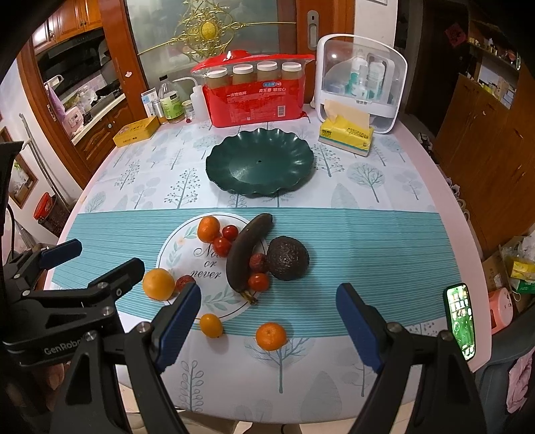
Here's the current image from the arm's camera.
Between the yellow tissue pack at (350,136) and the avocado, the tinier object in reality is the avocado.
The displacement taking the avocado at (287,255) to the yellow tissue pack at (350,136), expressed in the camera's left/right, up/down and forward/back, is 0.175 m to the right, 0.263 m up and 0.162 m forward.
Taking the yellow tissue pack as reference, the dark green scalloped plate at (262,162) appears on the left side in the photo.
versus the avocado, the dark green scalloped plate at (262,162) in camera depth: farther
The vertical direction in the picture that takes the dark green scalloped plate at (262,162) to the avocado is down.
